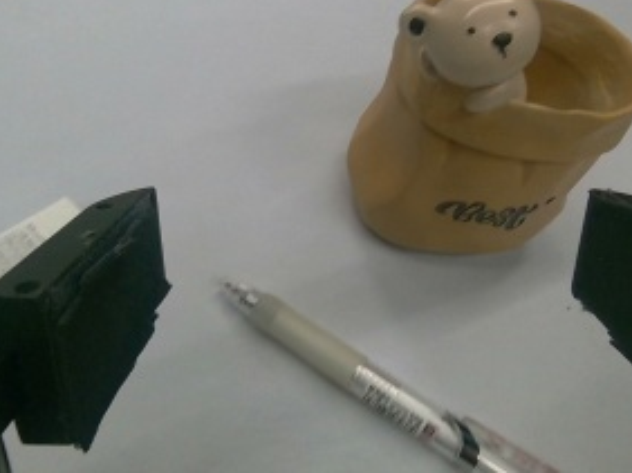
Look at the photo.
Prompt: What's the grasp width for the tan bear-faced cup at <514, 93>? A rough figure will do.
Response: My estimate is 7 centimeters.

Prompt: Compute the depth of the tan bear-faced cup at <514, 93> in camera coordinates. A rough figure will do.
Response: It's 13 centimeters away.

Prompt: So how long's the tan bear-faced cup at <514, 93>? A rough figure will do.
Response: I'd put the tan bear-faced cup at <514, 93> at 10 centimeters.

